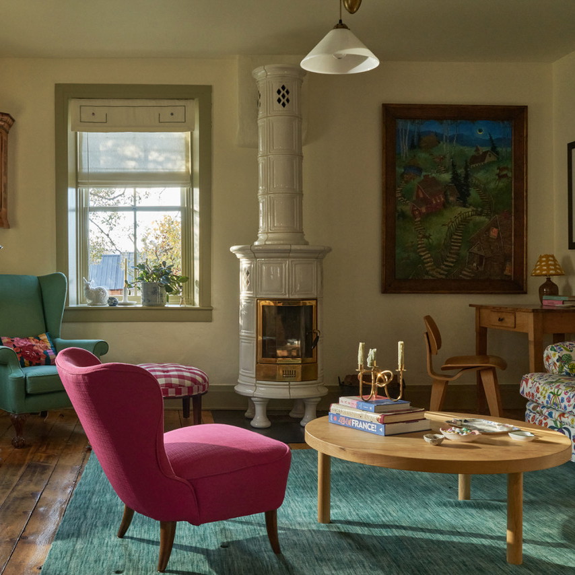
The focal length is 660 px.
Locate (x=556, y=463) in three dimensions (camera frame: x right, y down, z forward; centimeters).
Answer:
(94, 62, 232)

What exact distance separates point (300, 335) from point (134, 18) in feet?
7.89

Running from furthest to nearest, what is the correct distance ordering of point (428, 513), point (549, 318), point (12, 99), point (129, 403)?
1. point (12, 99)
2. point (549, 318)
3. point (428, 513)
4. point (129, 403)

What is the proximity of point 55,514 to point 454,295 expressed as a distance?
11.5ft

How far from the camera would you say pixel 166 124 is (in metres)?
5.18

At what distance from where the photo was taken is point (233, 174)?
5.18m

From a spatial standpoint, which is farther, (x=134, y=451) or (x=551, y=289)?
(x=551, y=289)

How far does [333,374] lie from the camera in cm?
523

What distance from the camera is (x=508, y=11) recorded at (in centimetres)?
429

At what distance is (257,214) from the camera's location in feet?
17.0

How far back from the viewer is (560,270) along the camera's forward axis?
4.91 m

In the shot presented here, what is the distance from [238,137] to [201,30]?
2.74 feet

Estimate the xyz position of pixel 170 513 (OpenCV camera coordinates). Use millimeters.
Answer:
(-395, 764, 2236)

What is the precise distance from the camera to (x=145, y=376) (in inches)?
84.8

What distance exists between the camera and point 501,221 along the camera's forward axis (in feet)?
17.4

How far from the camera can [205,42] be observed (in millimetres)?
4812

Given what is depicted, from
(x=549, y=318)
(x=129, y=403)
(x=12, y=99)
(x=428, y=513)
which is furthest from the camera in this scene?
(x=12, y=99)

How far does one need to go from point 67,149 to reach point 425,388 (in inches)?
133

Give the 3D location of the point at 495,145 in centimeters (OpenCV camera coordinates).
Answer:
(167, -114, 530)

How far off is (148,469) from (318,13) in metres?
3.26

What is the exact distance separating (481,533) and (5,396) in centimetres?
295

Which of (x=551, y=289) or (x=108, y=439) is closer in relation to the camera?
(x=108, y=439)

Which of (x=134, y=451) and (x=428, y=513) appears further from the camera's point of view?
(x=428, y=513)
